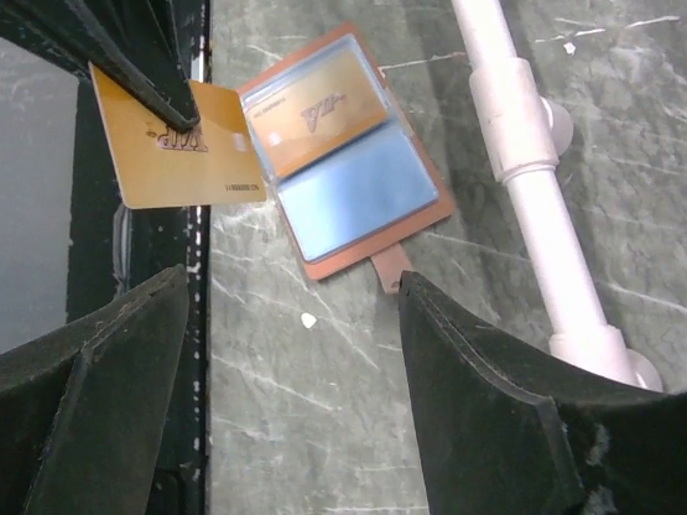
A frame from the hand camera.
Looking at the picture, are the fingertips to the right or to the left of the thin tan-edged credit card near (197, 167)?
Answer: Right
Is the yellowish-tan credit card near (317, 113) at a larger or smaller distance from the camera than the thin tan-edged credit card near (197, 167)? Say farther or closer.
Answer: Farther
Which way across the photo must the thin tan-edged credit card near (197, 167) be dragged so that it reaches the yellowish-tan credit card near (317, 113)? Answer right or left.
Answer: Right
